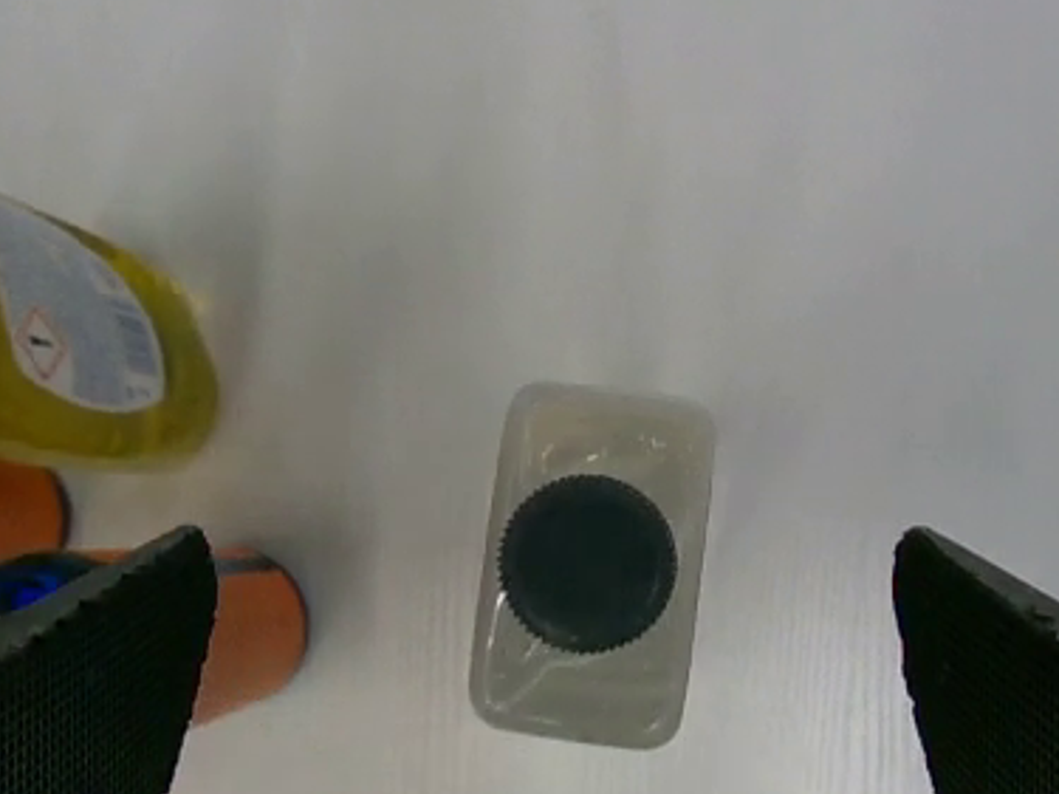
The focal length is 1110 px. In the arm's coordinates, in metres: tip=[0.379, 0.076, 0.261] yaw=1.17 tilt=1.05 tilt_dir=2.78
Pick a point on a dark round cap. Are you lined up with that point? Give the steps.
Dark round cap: pixel (585, 546)
Going straight down, the gripper lands at: (578, 559)
Offset right in the picture ~ 0.001 m
Offset up in the picture ~ 0.003 m
Picture right, in the arm's axes = (cos(yaw), sin(yaw)) = (cos(1.17), sin(1.17)) = (0.390, 0.921)
Picture up, in the arm's axes = (-sin(yaw), cos(yaw)) = (-0.921, 0.390)
Move = offset right * picture right + offset up * picture up = 0.001 * (0.390, 0.921) + 0.003 * (-0.921, 0.390) = (-0.002, 0.002) m
Target = tip + move = (0.379, 0.076) + (-0.002, 0.002) = (0.377, 0.078) m
Distance to move = sqrt((-0.002)**2 + 0.002**2) = 0.003 m
Lined up (within 0.02 m)? 0.003 < 0.02, so yes
